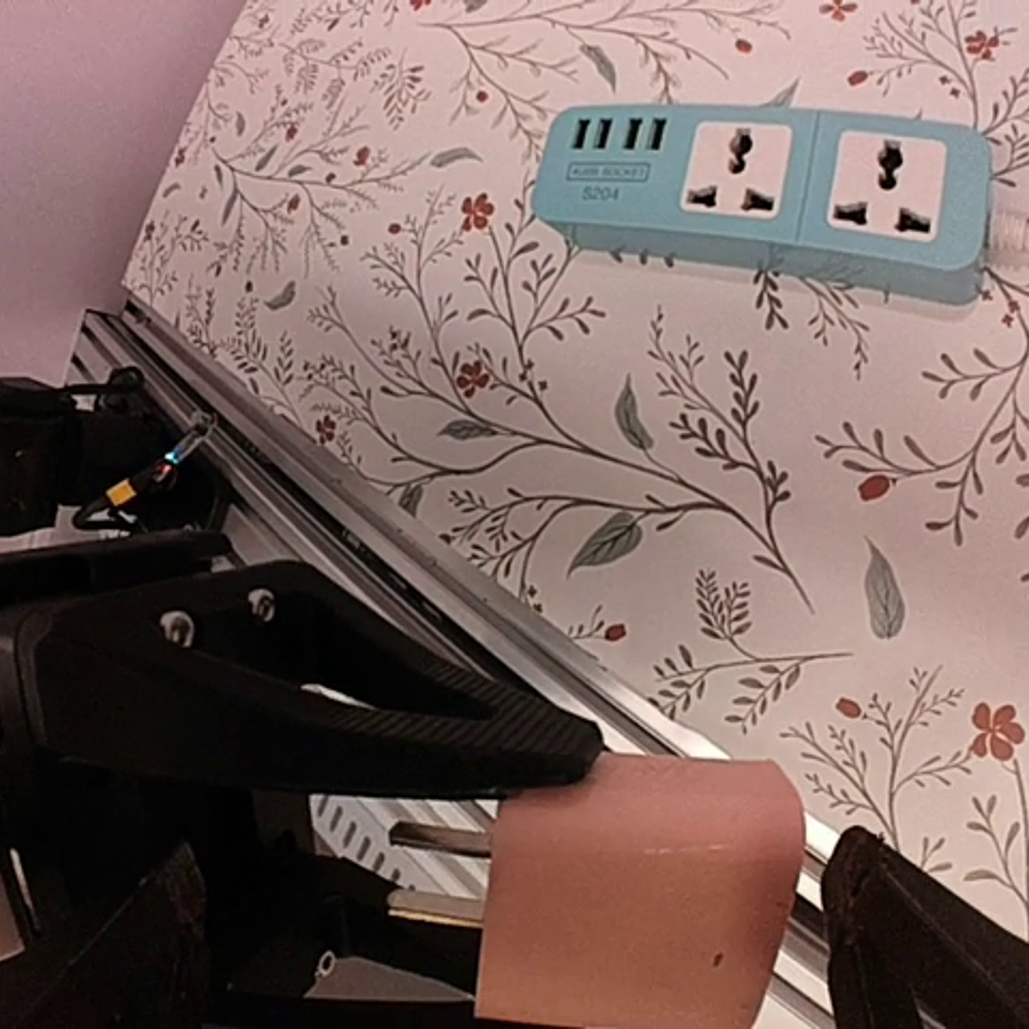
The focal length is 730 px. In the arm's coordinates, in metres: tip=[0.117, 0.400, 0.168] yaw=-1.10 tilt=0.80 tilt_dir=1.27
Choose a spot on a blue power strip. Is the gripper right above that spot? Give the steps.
Blue power strip: at (768, 200)
Where the gripper would land: (514, 887)
Offset right in the picture: about 0.010 m
Offset up in the picture: about 0.156 m
Picture right, in the arm's axes = (cos(yaw), sin(yaw)) = (cos(-1.10), sin(-1.10)) = (0.454, -0.891)
Picture up, in the arm's axes = (-sin(yaw), cos(yaw)) = (0.891, 0.454)
Move = offset right * picture right + offset up * picture up = 0.010 * (0.454, -0.891) + 0.156 * (0.891, 0.454) = (0.144, 0.062) m
Goal = tip + move = (0.117, 0.400) + (0.144, 0.062) = (0.261, 0.462) m
Length of the move = sqrt(0.144^2 + 0.062^2) = 0.157 m
Lined up (within 0.02 m)? 0.157 >= 0.02, so no
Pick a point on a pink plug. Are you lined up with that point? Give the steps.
Pink plug: at (642, 890)
Where the gripper would land: (514, 887)
Offset right in the picture: about 0.018 m
Offset up in the picture: about 0.002 m
Picture right, in the arm's axes = (cos(yaw), sin(yaw)) = (cos(-1.10), sin(-1.10)) = (0.454, -0.891)
Picture up, in the arm's axes = (-sin(yaw), cos(yaw)) = (0.891, 0.454)
Move = offset right * picture right + offset up * picture up = 0.018 * (0.454, -0.891) + 0.002 * (0.891, 0.454) = (0.010, -0.015) m
Goal = tip + move = (0.117, 0.400) + (0.010, -0.015) = (0.127, 0.385) m
Length of the move = sqrt(0.010^2 + (-0.015)^2) = 0.018 m
Lined up (within 0.02 m)? 0.018 < 0.02, so yes
